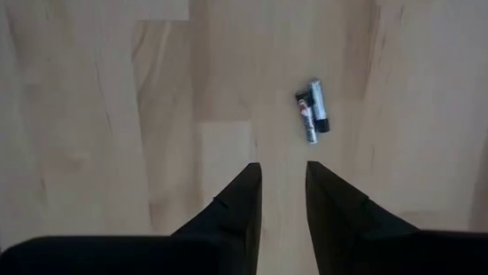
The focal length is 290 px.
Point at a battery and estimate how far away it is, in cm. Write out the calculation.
Location: (302, 96)
Edge pixels: (301, 91), (315, 142)
Span in pixels = √((315 − 301)² + (142 − 91)²) = 53 px
Physical span ≈ 4.4 cm
Depth = focal length × physical span / span in pixels = 290 × 4.4 / 53 = 24.1 cm
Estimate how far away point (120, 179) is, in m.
0.26
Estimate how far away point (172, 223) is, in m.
0.27
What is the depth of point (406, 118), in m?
0.24
